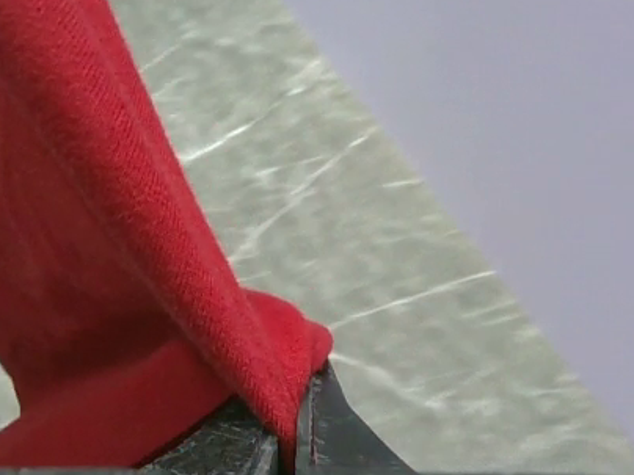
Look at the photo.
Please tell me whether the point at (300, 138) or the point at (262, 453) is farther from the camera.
the point at (300, 138)
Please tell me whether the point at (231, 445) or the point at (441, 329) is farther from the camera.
the point at (441, 329)
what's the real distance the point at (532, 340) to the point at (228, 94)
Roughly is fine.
477mm
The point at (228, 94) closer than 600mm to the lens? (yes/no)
no
